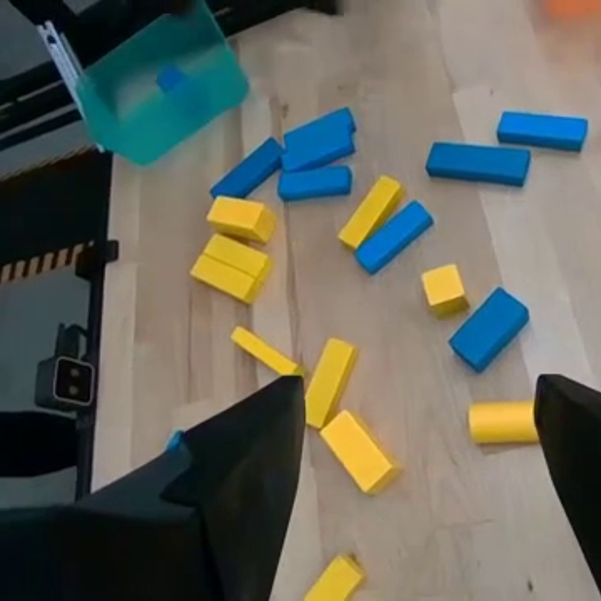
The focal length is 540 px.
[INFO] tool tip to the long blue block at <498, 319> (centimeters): 32.0
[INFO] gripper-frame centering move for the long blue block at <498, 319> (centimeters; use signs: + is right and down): [8.6, 10.2]
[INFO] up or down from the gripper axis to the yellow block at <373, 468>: down
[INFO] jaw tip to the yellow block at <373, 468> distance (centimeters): 31.6
